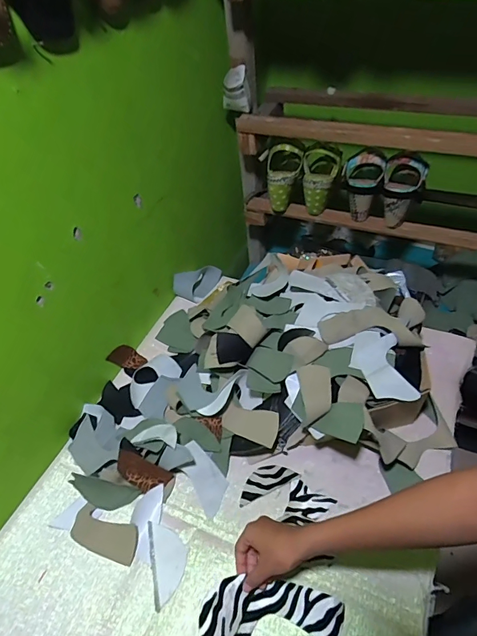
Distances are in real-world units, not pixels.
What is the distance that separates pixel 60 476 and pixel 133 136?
592mm

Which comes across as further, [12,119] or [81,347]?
[81,347]

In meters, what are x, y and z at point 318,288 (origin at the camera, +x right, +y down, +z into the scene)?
(0.144, -0.053, 0.734)

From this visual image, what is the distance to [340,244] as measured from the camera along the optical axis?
4.201 ft

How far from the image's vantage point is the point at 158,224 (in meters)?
0.833

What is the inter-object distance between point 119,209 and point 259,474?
50.9 centimetres

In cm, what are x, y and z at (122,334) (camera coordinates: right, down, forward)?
(-23.0, 3.3, 81.0)

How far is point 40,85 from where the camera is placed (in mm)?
509

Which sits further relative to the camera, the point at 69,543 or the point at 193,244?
the point at 193,244

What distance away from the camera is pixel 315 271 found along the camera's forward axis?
0.795 meters

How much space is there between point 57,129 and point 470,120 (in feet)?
2.571

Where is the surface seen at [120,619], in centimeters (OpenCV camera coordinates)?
(-15.8, 40.4, 54.6)

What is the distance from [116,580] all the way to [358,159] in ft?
2.811

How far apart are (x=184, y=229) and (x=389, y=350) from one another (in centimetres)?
54.4

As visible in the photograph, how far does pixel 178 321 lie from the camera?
2.918ft

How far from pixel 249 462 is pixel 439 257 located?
83.2cm

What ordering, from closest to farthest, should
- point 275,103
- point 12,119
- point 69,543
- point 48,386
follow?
point 12,119 < point 69,543 < point 48,386 < point 275,103

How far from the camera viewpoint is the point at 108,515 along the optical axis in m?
0.635

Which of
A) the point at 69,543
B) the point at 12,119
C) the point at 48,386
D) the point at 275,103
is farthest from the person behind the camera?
the point at 275,103

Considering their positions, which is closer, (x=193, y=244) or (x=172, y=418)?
(x=172, y=418)

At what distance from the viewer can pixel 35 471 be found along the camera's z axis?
677mm

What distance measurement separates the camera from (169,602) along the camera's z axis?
1.820 ft

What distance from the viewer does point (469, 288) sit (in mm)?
1027
